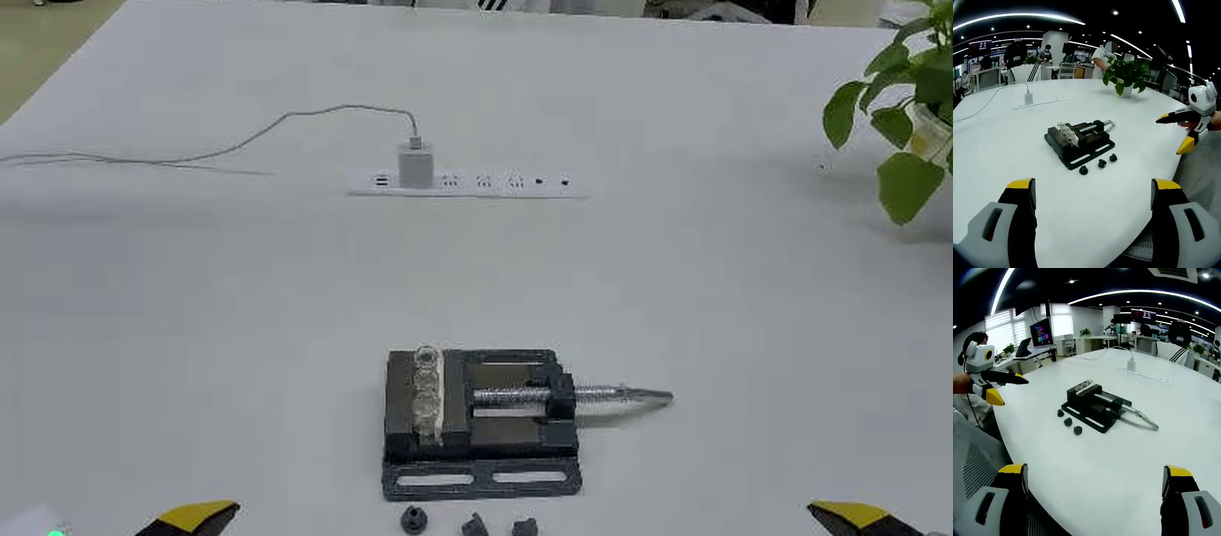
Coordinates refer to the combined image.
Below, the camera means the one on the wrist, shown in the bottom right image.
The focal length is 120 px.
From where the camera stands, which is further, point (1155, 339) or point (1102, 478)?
point (1155, 339)

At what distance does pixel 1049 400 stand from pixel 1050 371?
0.314 m

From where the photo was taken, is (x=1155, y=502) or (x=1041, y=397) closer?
(x=1155, y=502)

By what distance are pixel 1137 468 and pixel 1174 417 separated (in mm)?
192

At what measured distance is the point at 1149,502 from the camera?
0.111 metres

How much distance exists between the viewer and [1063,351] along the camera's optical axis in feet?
13.967

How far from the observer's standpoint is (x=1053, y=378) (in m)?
0.534

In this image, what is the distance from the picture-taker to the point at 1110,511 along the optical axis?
112 millimetres

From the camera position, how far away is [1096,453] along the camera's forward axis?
20.5cm

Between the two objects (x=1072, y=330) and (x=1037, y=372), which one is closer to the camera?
(x=1037, y=372)

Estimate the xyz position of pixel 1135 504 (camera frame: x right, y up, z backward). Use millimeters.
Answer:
(70, -151, -113)

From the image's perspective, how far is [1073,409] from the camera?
12.60 inches

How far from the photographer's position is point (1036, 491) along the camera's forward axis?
142 mm

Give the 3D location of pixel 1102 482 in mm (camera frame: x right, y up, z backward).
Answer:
(23, -127, -155)

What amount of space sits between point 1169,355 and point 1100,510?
4.057 ft

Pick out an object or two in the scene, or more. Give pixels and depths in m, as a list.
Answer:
- screw handle (1142, 418): 0.236 m

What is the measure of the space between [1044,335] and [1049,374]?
46.3 centimetres

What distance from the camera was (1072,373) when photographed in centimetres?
56.0
